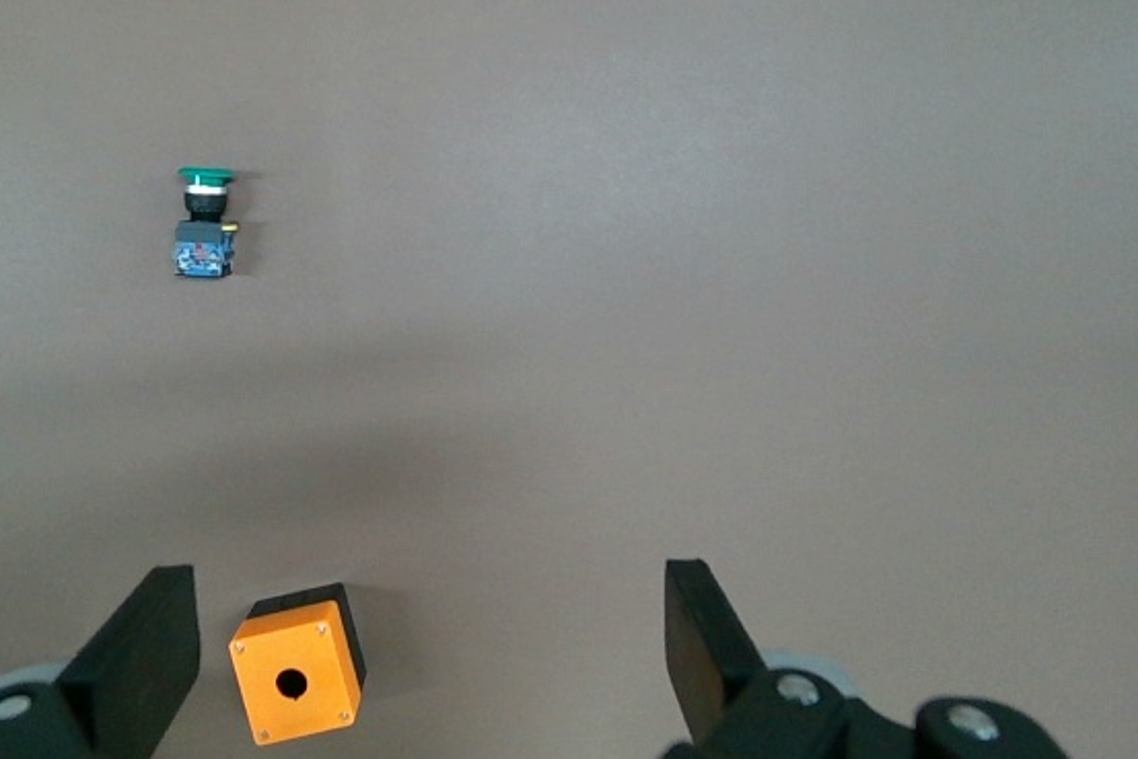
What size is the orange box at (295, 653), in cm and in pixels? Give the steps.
Physical size ≈ 9.4 cm
Opposite edges: (282, 598), (314, 732)
Apparent size = √((314 - 282)² + (732 - 598)²) = 138 px
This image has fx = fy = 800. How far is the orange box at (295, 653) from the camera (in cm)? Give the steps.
Depth = focal length × physical size / apparent size = 800 × 9.4 / 138 = 54.5 cm
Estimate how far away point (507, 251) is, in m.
0.594
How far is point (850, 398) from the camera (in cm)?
60.2
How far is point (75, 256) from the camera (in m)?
0.594
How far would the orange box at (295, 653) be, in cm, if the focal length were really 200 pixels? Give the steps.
Depth = focal length × physical size / apparent size = 200 × 9.4 / 138 = 13.6 cm
